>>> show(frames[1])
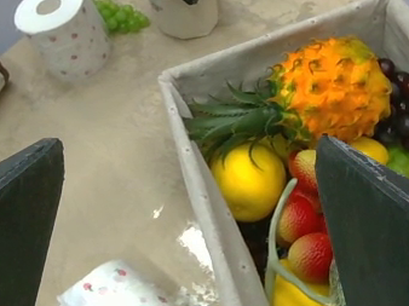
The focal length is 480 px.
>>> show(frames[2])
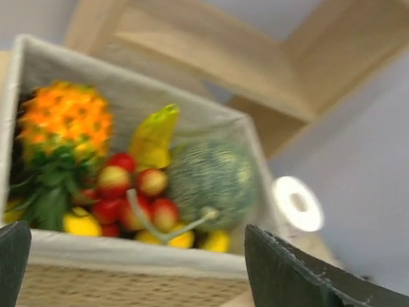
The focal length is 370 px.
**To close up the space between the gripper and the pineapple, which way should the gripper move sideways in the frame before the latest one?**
right

